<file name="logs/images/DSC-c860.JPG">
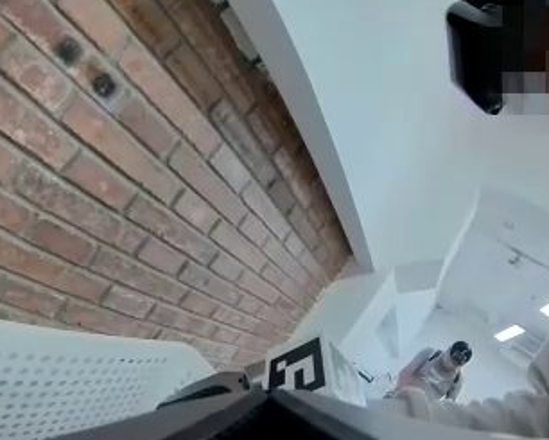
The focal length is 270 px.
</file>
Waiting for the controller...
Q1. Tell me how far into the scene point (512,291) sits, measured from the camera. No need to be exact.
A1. It's about 2.80 m away.

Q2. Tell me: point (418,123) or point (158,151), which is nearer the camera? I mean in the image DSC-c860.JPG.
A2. Point (158,151).

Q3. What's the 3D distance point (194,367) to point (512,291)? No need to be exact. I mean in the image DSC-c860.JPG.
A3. It comes to 4.09 m.

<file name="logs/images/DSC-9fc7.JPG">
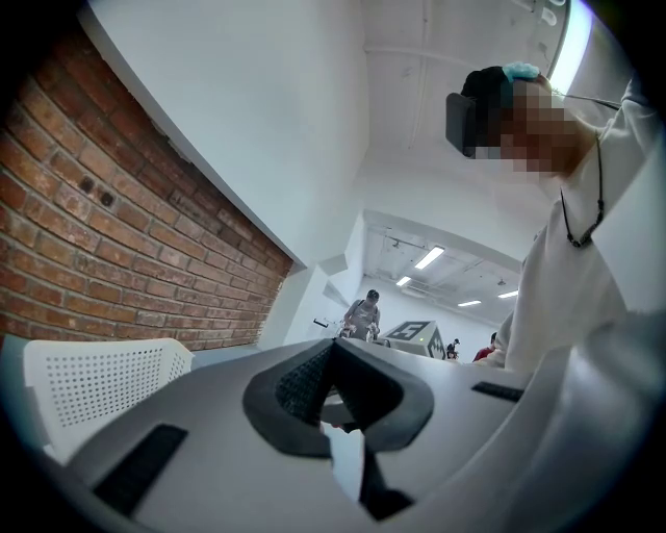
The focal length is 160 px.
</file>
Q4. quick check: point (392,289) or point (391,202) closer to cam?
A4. Point (391,202), by the look of it.

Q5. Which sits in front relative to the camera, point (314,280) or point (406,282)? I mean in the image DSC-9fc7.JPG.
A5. Point (314,280) is in front.

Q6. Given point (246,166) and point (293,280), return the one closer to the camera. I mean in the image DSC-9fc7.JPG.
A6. Point (246,166), it seems.

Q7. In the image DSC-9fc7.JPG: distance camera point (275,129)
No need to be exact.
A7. 0.44 m or so.

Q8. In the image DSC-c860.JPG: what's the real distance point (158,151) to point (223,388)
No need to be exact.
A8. It comes to 0.37 m.

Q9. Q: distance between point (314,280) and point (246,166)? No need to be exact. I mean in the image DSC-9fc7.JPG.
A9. I'd say 0.87 m.

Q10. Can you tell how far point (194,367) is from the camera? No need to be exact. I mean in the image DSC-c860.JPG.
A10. Roughly 0.33 m from the viewpoint.

